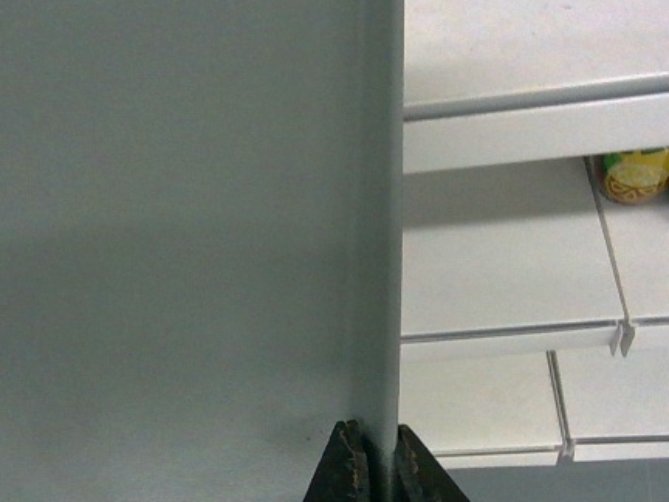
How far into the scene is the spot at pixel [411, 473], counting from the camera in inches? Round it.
3 inches
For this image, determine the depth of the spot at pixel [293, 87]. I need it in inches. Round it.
5 inches
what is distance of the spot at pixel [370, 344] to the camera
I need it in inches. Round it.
4 inches
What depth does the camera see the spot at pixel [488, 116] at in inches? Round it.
12 inches
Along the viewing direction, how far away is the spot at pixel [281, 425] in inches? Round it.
4 inches
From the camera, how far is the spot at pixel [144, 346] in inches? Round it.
5 inches
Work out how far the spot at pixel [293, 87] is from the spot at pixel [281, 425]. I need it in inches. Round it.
3 inches
